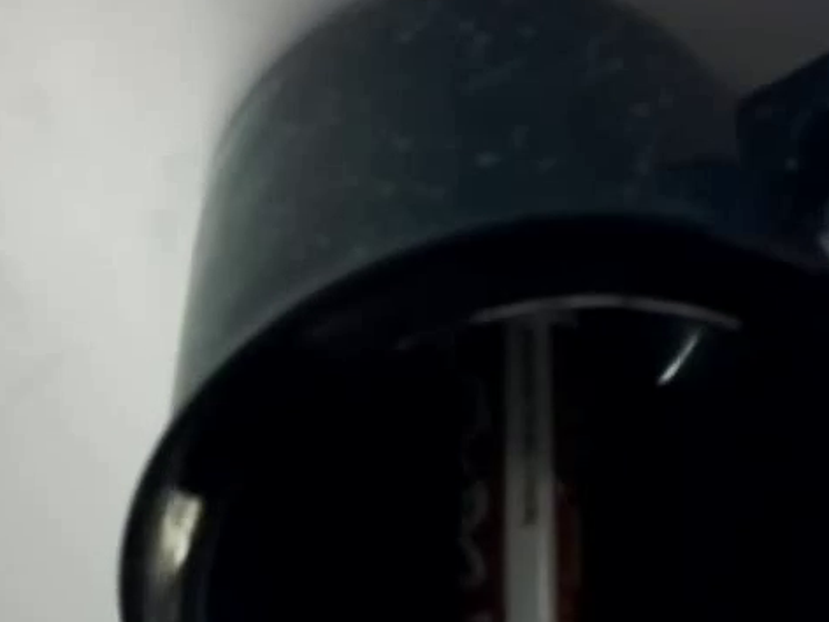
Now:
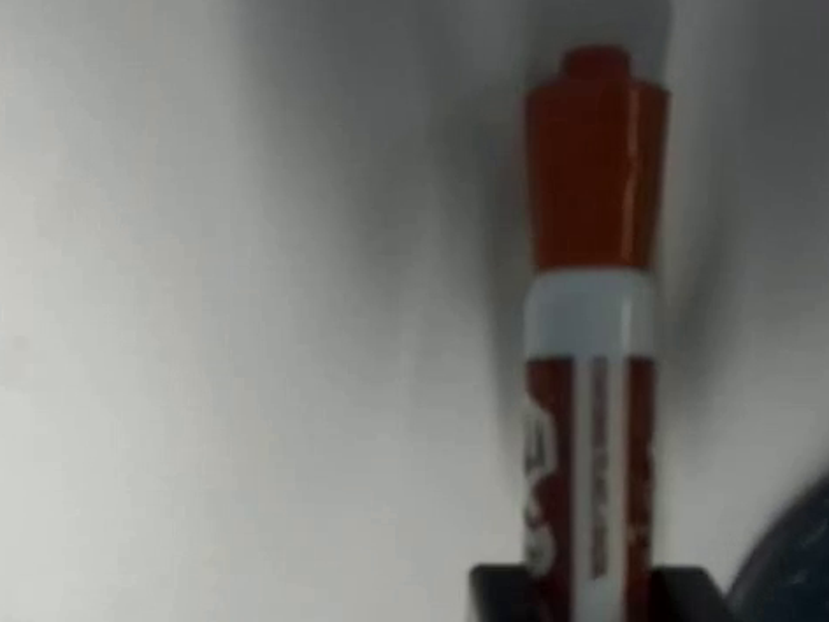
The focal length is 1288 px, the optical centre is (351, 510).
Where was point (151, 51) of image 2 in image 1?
out of view
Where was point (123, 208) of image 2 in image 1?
out of view
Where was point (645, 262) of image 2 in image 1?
out of view
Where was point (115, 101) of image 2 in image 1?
out of view
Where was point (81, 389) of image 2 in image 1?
out of view
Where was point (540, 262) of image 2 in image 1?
out of view
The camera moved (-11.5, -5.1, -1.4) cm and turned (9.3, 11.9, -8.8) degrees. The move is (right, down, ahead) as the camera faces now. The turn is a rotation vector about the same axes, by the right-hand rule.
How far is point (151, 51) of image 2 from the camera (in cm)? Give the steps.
Match in image 1: out of view, so can't triangulate
Estimated depth ≈ 16.5 cm
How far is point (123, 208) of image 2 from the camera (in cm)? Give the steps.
Match in image 1: out of view, so can't triangulate
Estimated depth ≈ 17.5 cm
